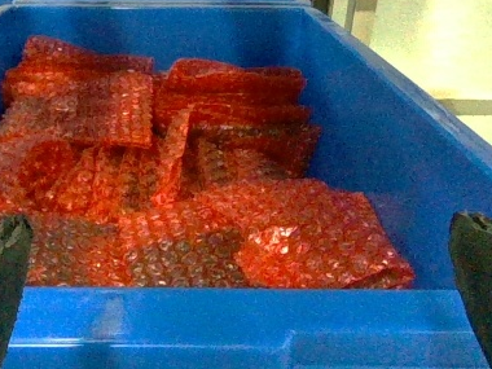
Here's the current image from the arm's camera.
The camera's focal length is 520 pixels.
(1) Measure how far the large blue plastic bin at pixel (157,343) is from the gripper's fingertips. [inches] Just the number.
Solution: 2.3
